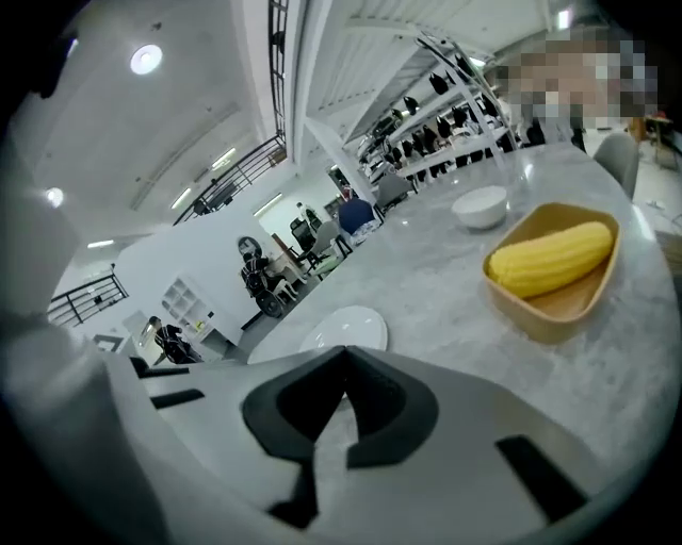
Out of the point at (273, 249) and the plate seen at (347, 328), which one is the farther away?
The point at (273, 249).
